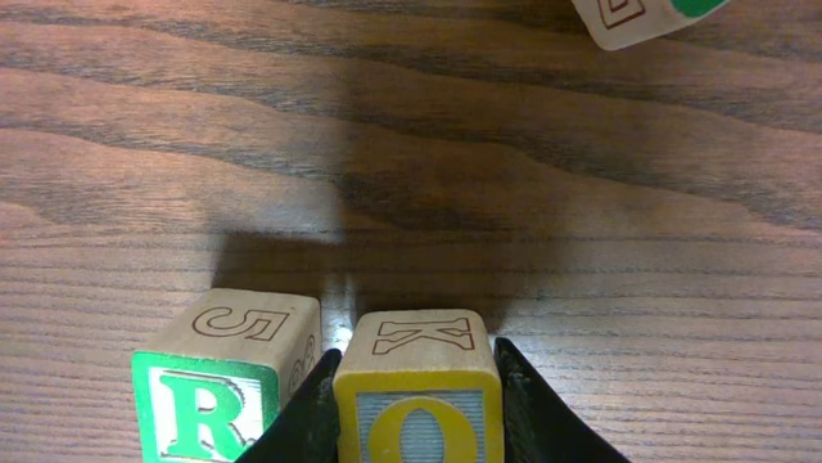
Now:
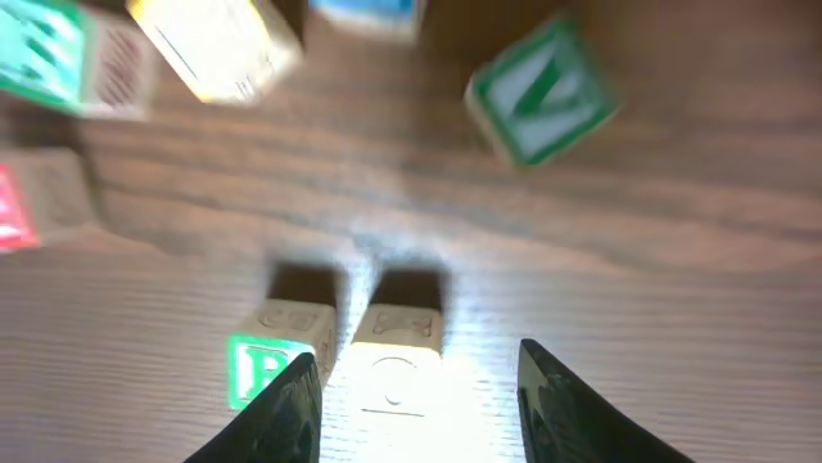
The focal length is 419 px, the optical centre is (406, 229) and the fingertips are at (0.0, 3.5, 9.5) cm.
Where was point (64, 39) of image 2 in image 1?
out of view
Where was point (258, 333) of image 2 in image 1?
[185, 350]
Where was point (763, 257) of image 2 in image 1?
out of view
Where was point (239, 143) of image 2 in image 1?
[153, 34]
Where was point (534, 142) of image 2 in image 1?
out of view
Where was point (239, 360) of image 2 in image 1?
[153, 394]
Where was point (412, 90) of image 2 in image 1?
out of view
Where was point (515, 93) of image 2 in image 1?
out of view
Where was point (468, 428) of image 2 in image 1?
out of view
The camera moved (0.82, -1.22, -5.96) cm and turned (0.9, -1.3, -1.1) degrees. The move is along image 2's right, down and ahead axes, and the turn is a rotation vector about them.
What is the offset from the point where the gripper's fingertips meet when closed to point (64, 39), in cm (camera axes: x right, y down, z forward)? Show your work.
Same point in image 1: out of view, so can't triangulate
Estimated depth ≈ 12.1 cm
Right of the camera ≈ -10.0 cm
Down from the camera ≈ -5.6 cm
From the fingertips = (right, down, depth) - fingertips = (-10.0, -5.6, 12.1) - (0.0, 3.5, 9.5) = (-10.0, -9.1, 2.6) cm
Is that point where the fingertips would close? no
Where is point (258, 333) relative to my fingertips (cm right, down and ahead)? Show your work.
Same point in image 1: (185, 350)
Lens distortion: small
Without the rotation = (185, 350) rotated by (-0.9, 1.3, 1.1) degrees = (194, 352)
Parallax in x = 194 - 258 = -64 px
Pixels from centre = 194 - 406 = -212 px
Depth = (focal length × move right - pixels from centre × move ahead) / parallax = (419 × 0.82 - (-212) × (-5.96)) / (-64) = (343.58 - 1263.52) / (-64) = -919.94 / (-64) = 14.4 cm
Right of the camera = (x - centre x) × depth / focal length = (258 - 406) × 14.4 / 419 = -5.1 cm
Down from the camera = (y - centre y) × depth / focal length = (333 - 229) × 14.4 / 419 = 3.6 cm
From the fingertips = (right, down, depth) - fingertips = (-5.1, 3.6, 14.4) - (0.0, 3.5, 9.5) = (-5.1, 0.1, 4.9) cm
Is that point where the fingertips would close? no
